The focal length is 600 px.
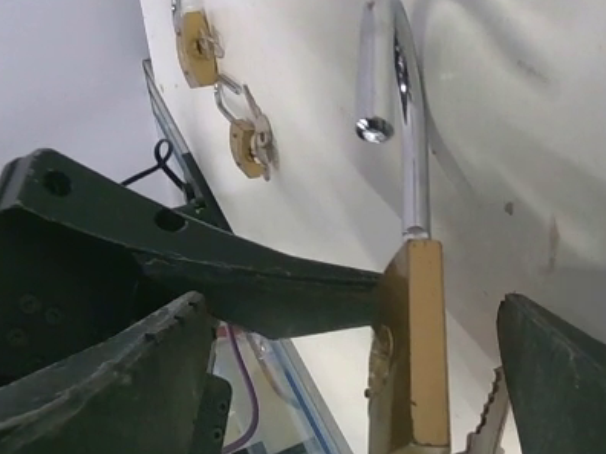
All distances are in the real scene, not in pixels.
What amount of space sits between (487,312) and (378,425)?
4.8 centimetres

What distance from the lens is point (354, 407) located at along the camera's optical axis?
1.055 ft

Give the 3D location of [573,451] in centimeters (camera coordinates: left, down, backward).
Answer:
(-4.4, 3.7, -9.4)

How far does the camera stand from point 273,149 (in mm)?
336

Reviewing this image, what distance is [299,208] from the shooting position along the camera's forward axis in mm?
319

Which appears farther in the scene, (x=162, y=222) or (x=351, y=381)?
(x=351, y=381)

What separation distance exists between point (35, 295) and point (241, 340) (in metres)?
0.457

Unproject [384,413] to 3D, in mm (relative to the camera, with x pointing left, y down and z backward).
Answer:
(-21, 47, -147)

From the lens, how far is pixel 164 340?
0.115m

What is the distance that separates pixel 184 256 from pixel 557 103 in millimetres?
111

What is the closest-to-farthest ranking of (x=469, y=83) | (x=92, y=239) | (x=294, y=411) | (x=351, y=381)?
1. (x=469, y=83)
2. (x=92, y=239)
3. (x=351, y=381)
4. (x=294, y=411)

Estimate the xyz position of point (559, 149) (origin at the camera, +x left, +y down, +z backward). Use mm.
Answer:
(-56, -17, -126)

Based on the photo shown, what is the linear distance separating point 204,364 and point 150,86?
2.249 ft

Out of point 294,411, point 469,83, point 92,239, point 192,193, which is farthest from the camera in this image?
point 192,193

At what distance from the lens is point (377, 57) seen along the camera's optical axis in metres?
0.128

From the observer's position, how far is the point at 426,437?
0.404ft

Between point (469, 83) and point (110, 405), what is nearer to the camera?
point (110, 405)

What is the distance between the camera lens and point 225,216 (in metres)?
0.524

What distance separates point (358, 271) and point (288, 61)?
0.429 feet

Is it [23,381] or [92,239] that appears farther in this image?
[92,239]

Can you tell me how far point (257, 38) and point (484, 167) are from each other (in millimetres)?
186

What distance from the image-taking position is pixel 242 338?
61.5 cm

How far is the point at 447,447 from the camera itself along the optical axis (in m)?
0.123
